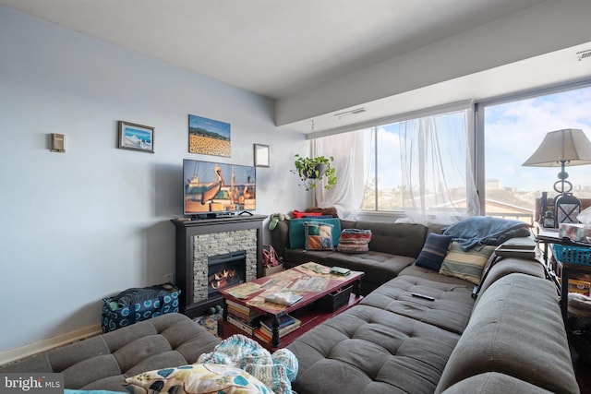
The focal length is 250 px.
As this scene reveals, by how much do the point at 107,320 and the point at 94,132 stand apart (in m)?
1.65

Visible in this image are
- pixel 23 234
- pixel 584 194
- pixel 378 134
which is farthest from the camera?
pixel 378 134

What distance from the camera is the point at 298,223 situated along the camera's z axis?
349 cm

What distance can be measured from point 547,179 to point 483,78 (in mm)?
1251

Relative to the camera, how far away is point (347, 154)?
394cm

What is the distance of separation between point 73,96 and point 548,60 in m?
3.92

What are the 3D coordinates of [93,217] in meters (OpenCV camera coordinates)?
(-1.80, 0.18, 2.22)

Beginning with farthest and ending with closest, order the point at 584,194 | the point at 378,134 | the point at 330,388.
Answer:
the point at 378,134, the point at 584,194, the point at 330,388

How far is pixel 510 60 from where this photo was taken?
2.00m

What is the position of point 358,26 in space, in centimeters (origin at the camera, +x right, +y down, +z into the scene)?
(54, -147, 214)

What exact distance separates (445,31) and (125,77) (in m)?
3.00

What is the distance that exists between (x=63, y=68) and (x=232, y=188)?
1.80 m

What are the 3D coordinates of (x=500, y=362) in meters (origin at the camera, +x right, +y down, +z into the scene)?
(0.51, 0.41, 0.62)

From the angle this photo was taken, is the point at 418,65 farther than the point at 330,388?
Yes

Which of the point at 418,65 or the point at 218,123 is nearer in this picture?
the point at 418,65

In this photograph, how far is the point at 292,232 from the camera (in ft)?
11.4

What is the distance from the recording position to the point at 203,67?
2.81 m

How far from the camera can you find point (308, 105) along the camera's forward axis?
11.3 ft

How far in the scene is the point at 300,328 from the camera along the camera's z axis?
173 centimetres

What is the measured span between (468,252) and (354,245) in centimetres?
118

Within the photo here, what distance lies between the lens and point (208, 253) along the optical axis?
266 centimetres

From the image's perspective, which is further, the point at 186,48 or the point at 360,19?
the point at 186,48

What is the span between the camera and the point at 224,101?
320 centimetres
